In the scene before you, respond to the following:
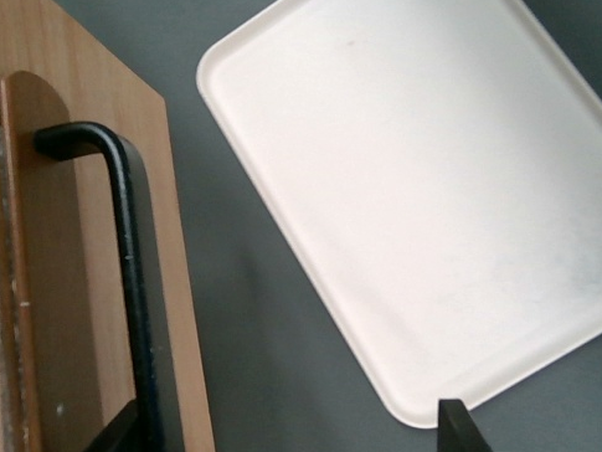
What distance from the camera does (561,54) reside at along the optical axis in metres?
0.384

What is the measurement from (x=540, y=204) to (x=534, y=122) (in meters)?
0.068

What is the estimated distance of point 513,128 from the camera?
39.0 centimetres

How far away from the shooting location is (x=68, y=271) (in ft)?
0.553

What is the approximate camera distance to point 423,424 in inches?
14.74

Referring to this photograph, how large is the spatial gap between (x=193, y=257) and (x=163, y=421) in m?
0.316

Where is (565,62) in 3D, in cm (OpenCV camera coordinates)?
(21.5, -13.3, 38.2)

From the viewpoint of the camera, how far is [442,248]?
0.389 meters

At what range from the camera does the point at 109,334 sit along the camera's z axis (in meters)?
0.182

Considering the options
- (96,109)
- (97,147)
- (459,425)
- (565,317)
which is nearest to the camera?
(459,425)

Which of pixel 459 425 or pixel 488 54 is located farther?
pixel 488 54

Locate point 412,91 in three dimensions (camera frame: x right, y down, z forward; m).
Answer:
(0.096, -0.116, 0.412)

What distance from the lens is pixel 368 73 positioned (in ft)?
1.384

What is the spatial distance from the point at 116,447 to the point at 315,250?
0.998ft

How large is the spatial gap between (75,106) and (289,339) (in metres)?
0.266

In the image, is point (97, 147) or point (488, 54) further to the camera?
point (488, 54)

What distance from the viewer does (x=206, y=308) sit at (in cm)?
43.0

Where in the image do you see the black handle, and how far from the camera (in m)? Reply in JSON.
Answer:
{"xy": [132, 318], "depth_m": 0.137}
